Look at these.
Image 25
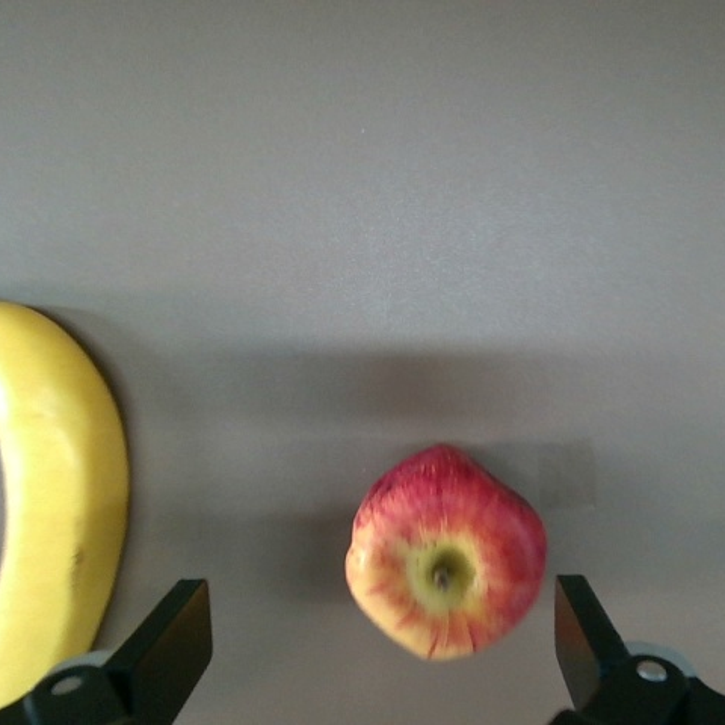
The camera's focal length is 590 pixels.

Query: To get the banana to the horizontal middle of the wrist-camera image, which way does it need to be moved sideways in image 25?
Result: Right
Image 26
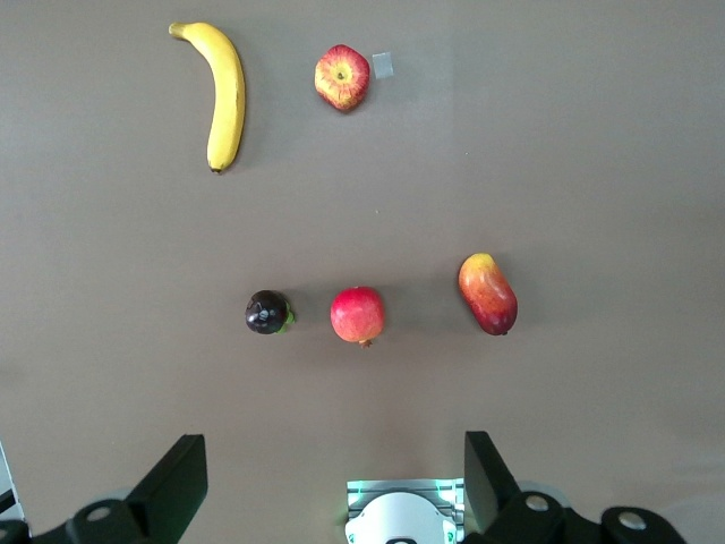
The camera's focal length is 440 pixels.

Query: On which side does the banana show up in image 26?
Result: Left
